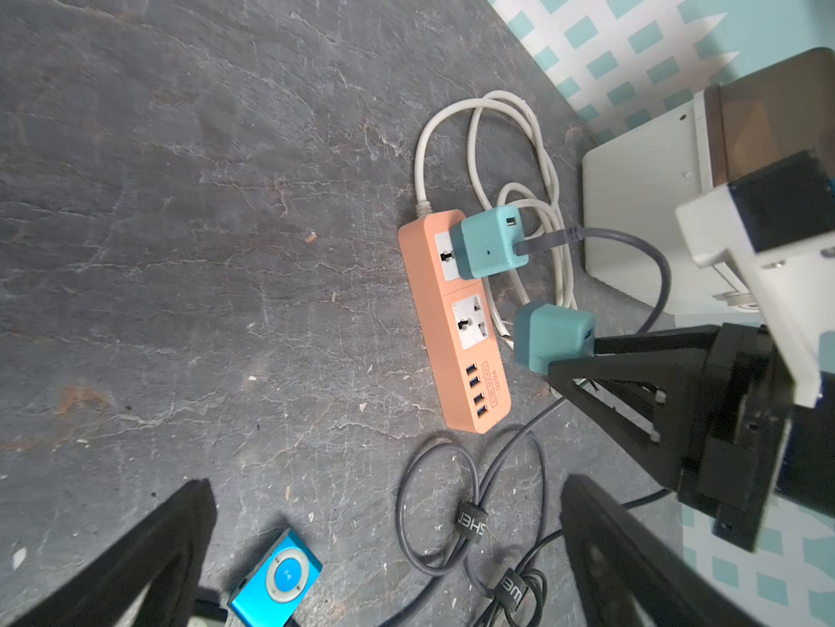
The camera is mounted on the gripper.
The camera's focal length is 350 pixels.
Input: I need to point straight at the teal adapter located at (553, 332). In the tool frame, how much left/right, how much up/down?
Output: Right: 11.1cm; down: 3.0cm.
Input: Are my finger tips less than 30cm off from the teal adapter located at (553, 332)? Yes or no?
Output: Yes.
